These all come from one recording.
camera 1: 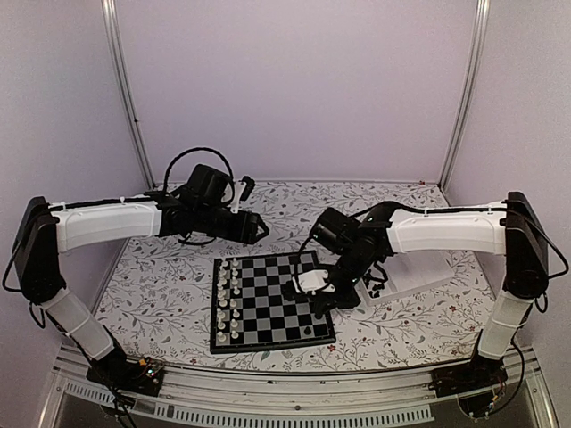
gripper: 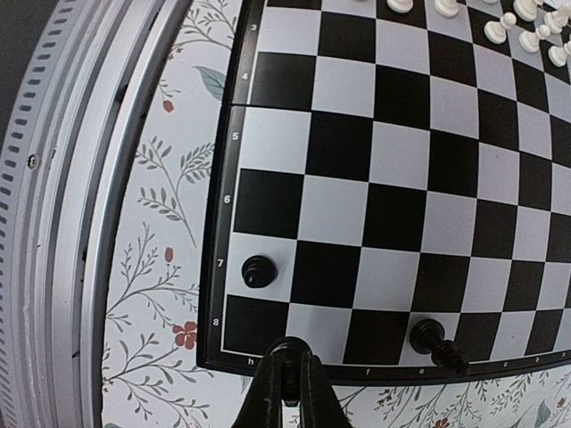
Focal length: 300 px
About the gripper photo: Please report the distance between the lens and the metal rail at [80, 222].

16.5 cm

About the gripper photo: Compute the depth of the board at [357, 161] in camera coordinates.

14.4 cm

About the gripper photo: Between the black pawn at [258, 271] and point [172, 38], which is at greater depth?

Point [172, 38]

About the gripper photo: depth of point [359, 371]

14.4 cm

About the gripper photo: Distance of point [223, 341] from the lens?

14.6 cm

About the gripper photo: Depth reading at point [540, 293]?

14.0 cm

